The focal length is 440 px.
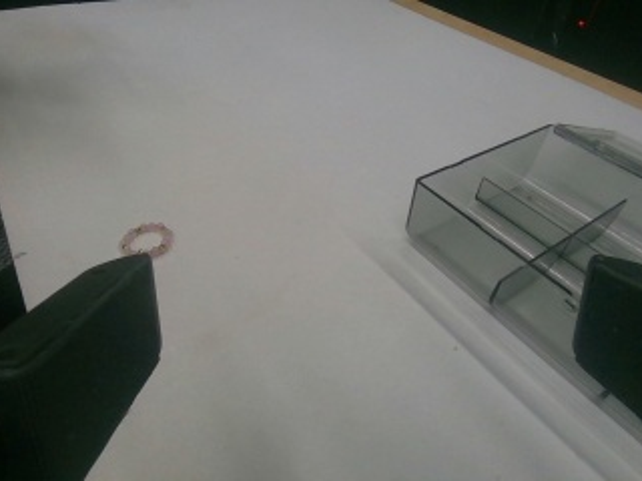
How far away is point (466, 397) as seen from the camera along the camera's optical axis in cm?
18.5

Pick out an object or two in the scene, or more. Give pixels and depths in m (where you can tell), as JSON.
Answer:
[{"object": "ring", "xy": [145, 239]}, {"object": "box", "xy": [534, 241], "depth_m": 0.255}]

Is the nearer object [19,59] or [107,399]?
[107,399]

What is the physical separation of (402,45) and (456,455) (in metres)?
0.445

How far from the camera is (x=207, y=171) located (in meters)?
0.289

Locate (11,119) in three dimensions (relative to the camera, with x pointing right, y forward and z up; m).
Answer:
(-0.228, 0.316, 0.089)

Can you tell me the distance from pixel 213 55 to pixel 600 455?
43.1cm

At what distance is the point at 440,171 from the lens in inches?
8.97

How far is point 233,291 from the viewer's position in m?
0.217

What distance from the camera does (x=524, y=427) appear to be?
177 millimetres

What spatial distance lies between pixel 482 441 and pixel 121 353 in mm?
151

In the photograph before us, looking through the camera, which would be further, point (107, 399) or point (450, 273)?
point (450, 273)

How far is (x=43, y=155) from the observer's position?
0.288m

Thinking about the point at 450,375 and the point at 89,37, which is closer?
the point at 450,375

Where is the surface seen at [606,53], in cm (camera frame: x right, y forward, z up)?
(104.7, 159.5, 68.7)

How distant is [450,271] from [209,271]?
12.6cm

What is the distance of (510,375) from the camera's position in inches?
7.66

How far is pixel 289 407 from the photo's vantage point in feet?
0.577
